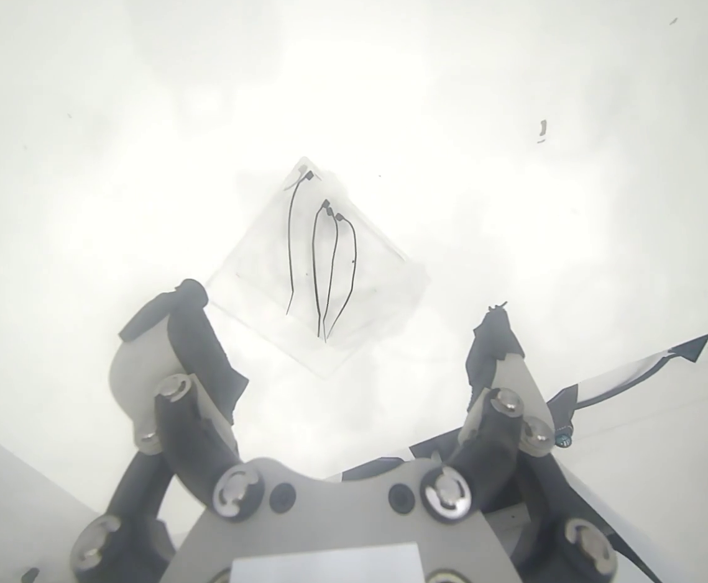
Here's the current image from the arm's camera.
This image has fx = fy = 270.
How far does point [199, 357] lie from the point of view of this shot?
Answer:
Point [199, 357] sits about 93 mm away.
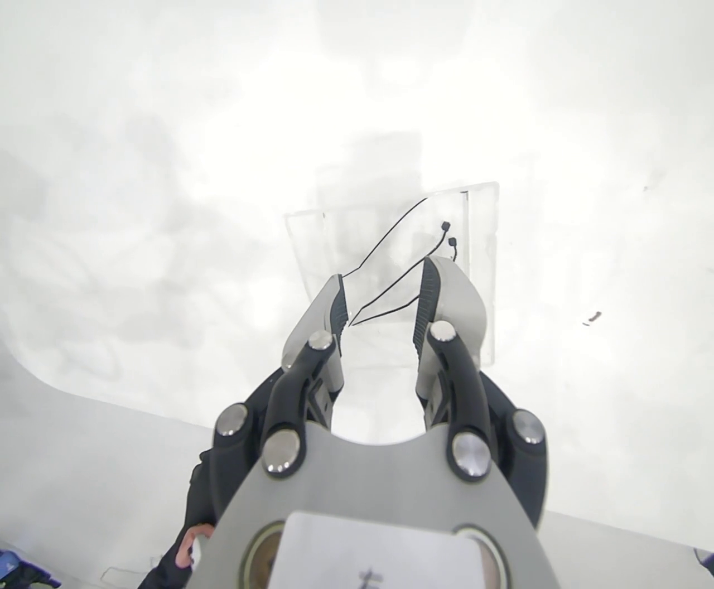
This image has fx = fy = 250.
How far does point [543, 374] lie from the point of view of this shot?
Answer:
Point [543, 374] sits about 179 mm away.
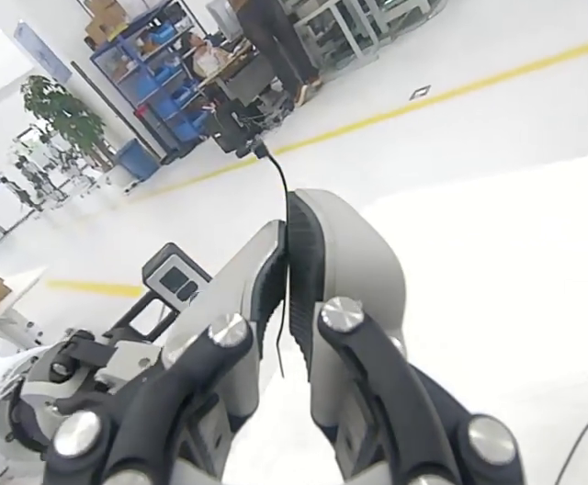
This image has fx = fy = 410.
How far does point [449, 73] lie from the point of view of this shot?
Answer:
Point [449, 73] sits about 2474 mm away.
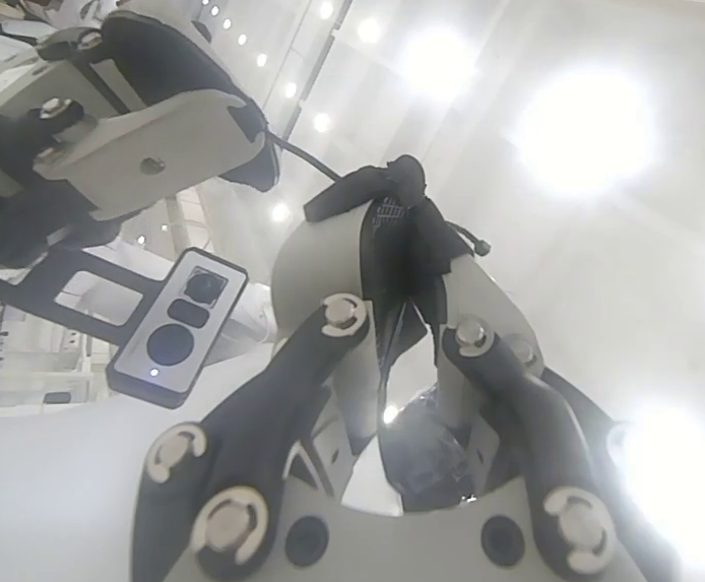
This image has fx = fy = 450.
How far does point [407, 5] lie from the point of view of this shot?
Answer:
Point [407, 5] sits about 4865 mm away.
